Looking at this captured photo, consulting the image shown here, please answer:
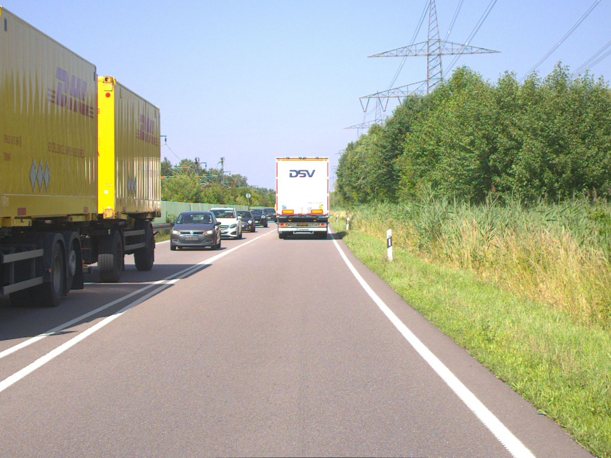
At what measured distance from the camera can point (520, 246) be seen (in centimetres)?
2572

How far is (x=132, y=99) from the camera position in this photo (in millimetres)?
26339

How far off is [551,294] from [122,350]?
8282 millimetres

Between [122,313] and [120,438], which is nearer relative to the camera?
[120,438]

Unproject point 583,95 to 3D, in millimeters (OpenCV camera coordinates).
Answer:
(9792, -4663, 46052)

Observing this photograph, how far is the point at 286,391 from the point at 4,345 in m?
4.74

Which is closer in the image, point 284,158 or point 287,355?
point 287,355

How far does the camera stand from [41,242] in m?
20.4

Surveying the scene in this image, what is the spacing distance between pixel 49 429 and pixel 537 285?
44.7 ft

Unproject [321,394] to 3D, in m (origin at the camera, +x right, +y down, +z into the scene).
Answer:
(0.13, 1.34, 10.66)

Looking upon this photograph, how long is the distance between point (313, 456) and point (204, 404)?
2.37 metres

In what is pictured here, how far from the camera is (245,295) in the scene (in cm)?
2252

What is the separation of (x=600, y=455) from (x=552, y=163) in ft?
125

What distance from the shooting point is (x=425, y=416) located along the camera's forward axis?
9531 mm

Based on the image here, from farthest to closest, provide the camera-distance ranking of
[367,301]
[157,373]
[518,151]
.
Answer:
[518,151], [367,301], [157,373]

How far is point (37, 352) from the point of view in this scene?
45.1 ft

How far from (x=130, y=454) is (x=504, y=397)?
3.64m

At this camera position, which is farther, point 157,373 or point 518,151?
point 518,151

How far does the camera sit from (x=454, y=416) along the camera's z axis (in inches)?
377

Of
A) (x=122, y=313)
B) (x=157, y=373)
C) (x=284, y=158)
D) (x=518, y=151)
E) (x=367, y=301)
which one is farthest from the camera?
(x=284, y=158)

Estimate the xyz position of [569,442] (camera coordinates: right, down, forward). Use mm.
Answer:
(1721, 1382, 8527)

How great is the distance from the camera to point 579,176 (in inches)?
1757

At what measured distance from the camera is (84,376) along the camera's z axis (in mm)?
11784
